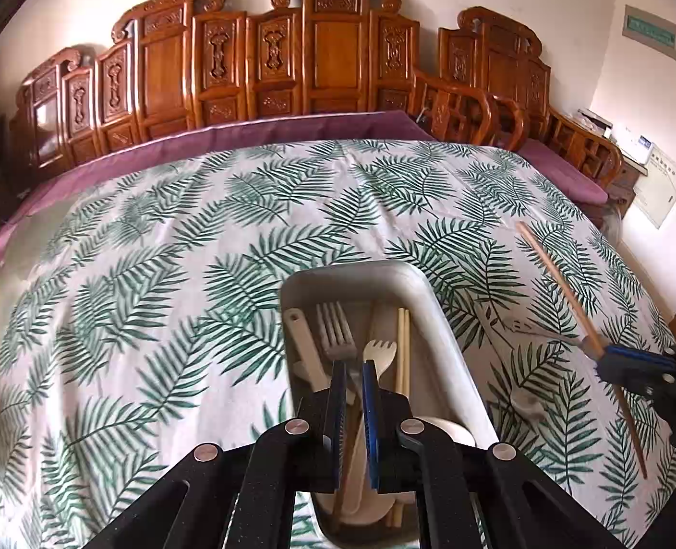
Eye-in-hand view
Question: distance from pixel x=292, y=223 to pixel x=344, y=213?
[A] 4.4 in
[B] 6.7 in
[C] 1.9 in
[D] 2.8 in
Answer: [D] 2.8 in

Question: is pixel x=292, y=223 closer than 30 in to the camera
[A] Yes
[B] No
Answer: [A] Yes

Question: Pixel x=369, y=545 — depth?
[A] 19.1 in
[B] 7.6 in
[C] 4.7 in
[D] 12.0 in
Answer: [C] 4.7 in

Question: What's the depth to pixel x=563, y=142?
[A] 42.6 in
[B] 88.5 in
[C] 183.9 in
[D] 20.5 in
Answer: [A] 42.6 in

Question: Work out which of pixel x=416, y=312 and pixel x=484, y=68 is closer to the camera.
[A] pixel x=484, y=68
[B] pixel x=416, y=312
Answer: [B] pixel x=416, y=312

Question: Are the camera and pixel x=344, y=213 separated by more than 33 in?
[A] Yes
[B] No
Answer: [B] No

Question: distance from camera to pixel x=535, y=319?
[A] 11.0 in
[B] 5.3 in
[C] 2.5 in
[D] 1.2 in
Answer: [A] 11.0 in

